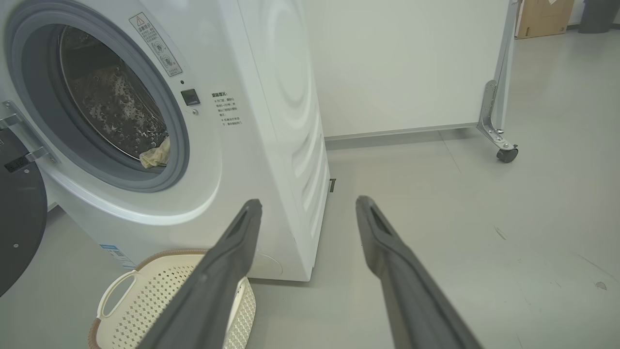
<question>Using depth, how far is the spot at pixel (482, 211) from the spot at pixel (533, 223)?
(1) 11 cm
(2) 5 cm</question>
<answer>(1) 11 cm</answer>
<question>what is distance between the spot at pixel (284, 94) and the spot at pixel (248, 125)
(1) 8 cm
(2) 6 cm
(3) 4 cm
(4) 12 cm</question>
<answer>(4) 12 cm</answer>
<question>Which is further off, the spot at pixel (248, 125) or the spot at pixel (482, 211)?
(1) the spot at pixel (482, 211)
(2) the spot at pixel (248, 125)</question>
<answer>(1) the spot at pixel (482, 211)</answer>
